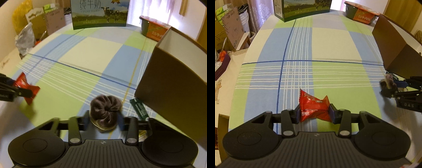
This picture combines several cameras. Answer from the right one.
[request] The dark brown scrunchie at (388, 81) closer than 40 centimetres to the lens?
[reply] Yep
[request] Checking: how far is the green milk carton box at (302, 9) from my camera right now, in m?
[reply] 0.320 metres
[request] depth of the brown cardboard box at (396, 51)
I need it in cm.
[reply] 19.7 centimetres
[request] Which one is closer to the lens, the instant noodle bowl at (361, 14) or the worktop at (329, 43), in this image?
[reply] The worktop
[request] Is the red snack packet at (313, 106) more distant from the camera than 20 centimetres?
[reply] Nope
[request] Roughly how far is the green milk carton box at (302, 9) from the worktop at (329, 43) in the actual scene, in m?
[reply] 0.222 metres
